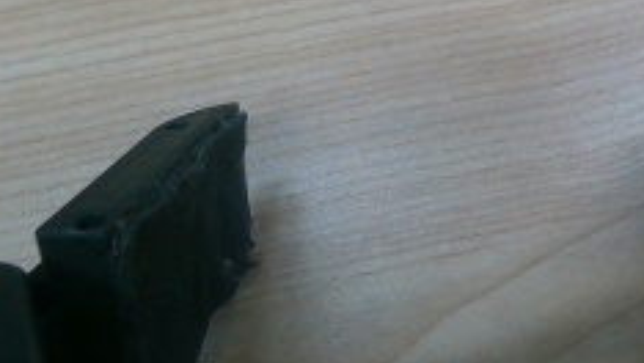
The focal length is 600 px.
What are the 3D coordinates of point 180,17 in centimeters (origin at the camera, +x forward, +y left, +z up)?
(13.0, 2.9, 3.5)

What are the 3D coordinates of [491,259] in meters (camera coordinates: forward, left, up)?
(0.103, -0.030, -0.014)

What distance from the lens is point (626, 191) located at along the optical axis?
0.338ft

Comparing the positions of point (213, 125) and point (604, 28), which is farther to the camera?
point (604, 28)

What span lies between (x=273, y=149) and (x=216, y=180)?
33 millimetres

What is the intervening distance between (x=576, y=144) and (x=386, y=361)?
0.052 m

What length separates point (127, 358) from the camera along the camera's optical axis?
69 millimetres

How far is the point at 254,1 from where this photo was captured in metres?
0.129

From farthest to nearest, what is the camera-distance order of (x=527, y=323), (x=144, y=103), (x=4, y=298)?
1. (x=144, y=103)
2. (x=527, y=323)
3. (x=4, y=298)

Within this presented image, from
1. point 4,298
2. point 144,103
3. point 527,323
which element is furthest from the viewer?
point 144,103

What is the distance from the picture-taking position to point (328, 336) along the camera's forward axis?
0.339 feet

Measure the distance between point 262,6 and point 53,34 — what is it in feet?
0.142

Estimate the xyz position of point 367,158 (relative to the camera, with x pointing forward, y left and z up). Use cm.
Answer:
(11.3, -0.9, 0.4)

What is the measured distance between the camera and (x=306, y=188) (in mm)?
113

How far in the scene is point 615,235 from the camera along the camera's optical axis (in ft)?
0.330

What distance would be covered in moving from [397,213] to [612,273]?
0.128ft

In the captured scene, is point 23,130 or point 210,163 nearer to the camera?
point 210,163

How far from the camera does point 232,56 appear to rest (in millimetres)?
125

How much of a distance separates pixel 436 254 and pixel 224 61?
5.8 centimetres

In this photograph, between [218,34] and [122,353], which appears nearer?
[122,353]

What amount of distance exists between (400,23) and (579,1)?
3.9 cm

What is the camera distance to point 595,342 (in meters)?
0.096

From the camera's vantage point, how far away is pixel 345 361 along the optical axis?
0.102 metres
